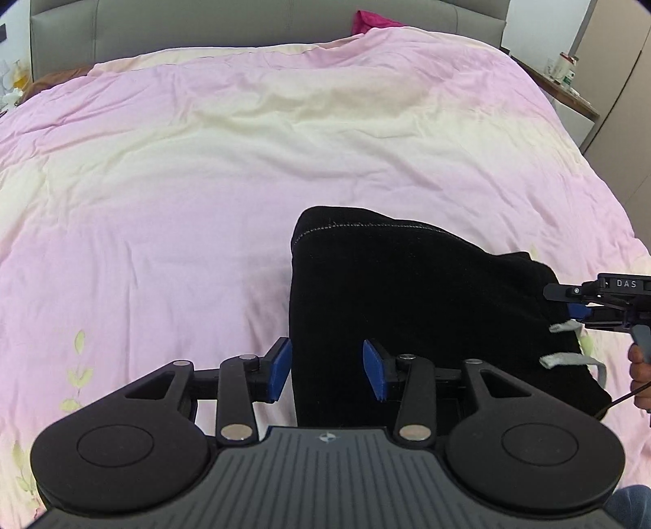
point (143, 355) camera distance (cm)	22
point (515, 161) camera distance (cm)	49
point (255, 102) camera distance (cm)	40
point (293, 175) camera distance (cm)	37
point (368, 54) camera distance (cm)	53
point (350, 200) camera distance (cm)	37
